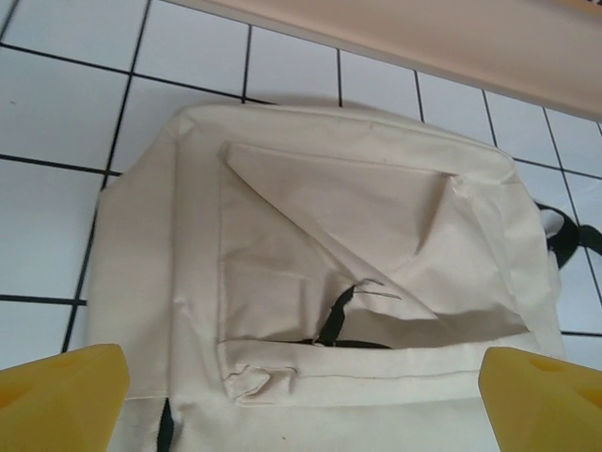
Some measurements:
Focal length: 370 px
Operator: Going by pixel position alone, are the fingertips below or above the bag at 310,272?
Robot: In the picture, the fingertips are below the bag at 310,272.
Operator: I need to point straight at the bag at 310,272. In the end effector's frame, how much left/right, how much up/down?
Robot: Go 0.5 centimeters to the right and 5.9 centimeters down.
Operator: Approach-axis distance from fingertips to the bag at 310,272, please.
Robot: Close to 13.2 centimeters.
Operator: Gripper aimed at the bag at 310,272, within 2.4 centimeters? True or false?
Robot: false
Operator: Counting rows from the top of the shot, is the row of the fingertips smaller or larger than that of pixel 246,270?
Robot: The row number is larger for the fingertips.
